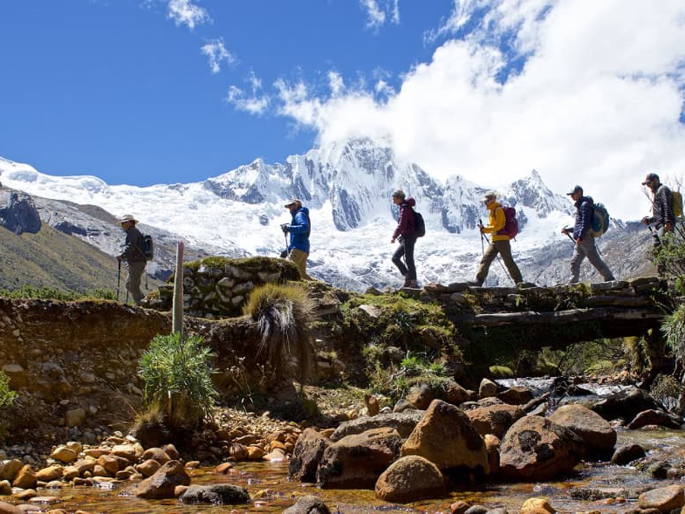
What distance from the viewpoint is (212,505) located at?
654cm

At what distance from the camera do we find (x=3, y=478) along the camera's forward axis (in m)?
7.38

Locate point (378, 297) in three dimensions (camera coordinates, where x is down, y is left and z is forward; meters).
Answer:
(0.91, -0.82, 16.13)

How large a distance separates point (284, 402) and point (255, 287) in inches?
109

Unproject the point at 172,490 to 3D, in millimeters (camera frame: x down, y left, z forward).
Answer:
(2303, 1681, 7030)

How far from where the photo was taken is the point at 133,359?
10.8 m

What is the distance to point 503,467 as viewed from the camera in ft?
25.1

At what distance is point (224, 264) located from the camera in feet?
46.8

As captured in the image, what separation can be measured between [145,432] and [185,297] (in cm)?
536

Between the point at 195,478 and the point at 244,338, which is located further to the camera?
the point at 244,338

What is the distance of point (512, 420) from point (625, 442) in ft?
5.01

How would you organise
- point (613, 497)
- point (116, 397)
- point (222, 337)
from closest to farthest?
1. point (613, 497)
2. point (116, 397)
3. point (222, 337)

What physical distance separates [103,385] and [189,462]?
2.05 metres

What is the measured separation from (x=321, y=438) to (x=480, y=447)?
1.83 meters

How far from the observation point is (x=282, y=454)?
31.2 ft

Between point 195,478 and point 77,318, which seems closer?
point 195,478

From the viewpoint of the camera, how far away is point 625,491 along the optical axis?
6.74 metres

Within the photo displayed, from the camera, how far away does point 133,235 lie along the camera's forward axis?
14.1 m

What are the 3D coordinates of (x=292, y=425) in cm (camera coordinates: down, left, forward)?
(259, 76, 1091)

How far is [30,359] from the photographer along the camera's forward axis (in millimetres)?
9272

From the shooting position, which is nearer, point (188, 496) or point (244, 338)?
point (188, 496)

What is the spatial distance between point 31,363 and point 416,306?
844 cm

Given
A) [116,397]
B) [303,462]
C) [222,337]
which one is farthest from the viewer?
[222,337]
